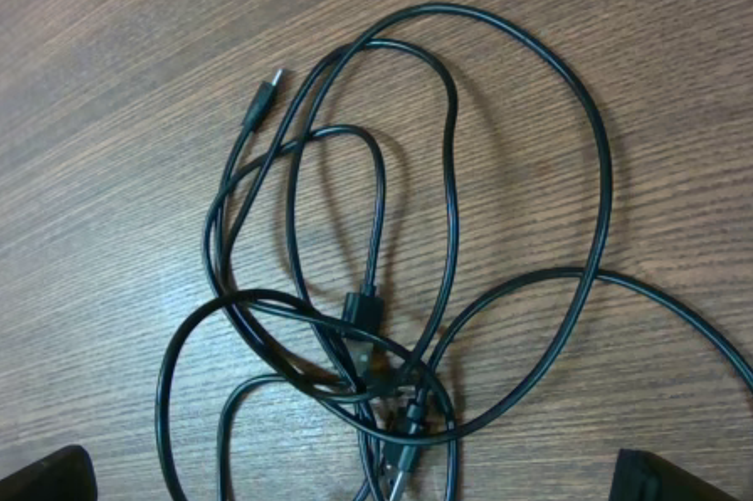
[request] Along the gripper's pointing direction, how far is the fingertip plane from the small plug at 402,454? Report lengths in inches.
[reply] 2.8 in
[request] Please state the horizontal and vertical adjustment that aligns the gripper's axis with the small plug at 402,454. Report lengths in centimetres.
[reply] Right 1.4 cm and down 6.0 cm
